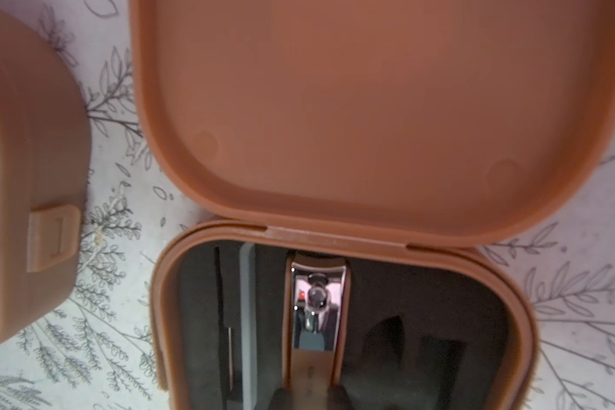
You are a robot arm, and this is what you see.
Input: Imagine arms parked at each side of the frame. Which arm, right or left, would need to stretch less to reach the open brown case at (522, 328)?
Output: Right
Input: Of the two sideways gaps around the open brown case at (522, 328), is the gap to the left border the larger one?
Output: Yes
